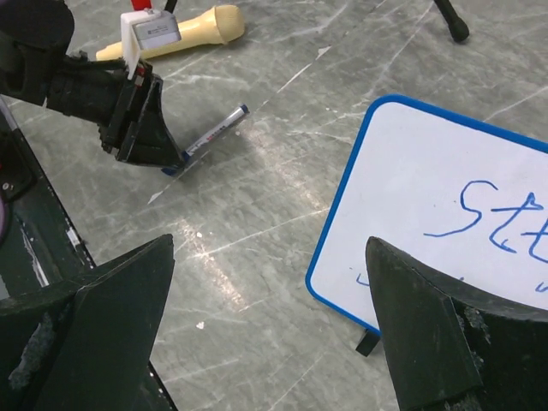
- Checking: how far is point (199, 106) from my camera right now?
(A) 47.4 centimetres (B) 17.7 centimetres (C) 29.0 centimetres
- A
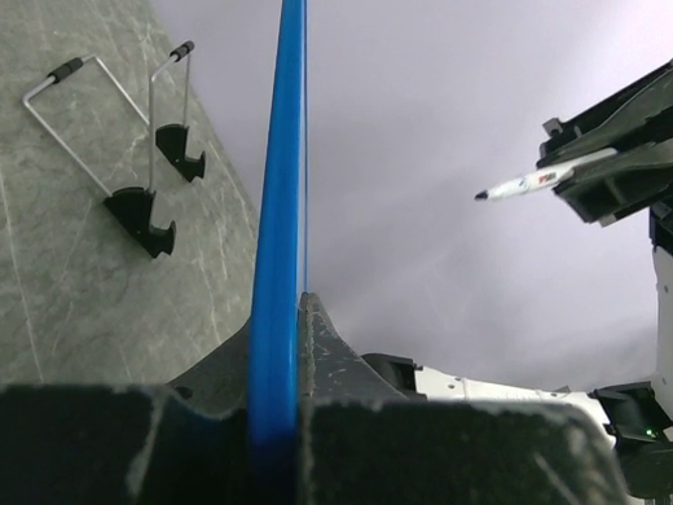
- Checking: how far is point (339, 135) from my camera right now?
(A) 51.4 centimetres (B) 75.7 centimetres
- B
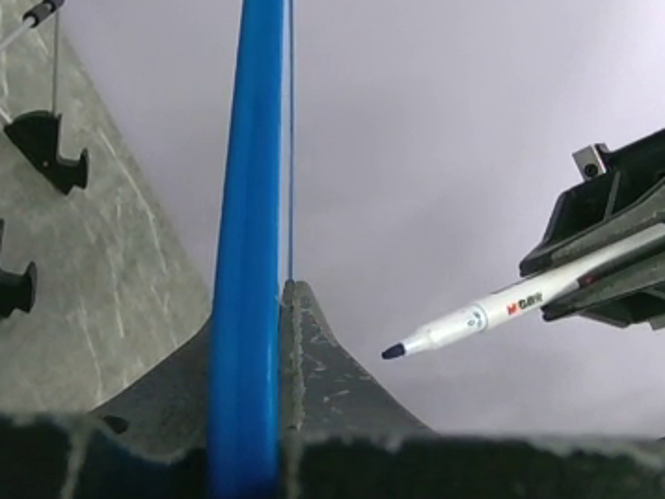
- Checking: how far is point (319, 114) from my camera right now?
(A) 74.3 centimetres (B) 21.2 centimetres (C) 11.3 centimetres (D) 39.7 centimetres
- A
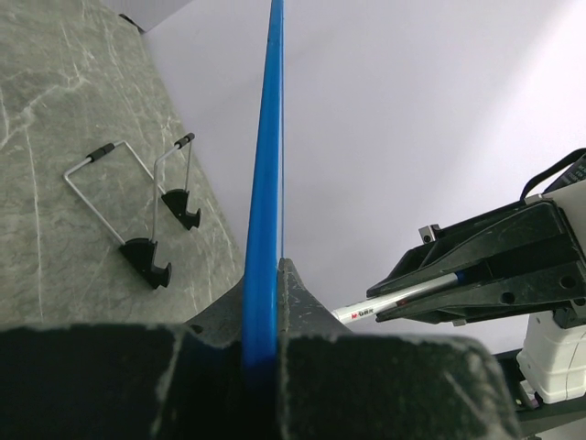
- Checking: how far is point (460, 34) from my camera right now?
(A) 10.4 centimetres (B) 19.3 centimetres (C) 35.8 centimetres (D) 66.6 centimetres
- D
